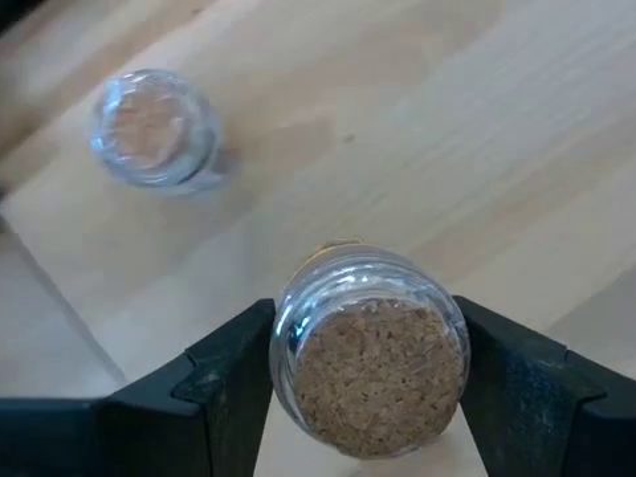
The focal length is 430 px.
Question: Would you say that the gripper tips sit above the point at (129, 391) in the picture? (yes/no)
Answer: Yes.

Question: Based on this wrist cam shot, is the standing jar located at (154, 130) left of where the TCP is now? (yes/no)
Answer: Yes.

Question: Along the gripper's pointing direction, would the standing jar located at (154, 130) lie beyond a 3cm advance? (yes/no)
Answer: Yes.

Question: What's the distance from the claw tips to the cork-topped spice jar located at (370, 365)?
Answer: The cork-topped spice jar located at (370, 365) is 0.03m away.

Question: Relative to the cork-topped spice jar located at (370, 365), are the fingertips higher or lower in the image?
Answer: In the image, the fingertips appear higher than the cork-topped spice jar located at (370, 365).

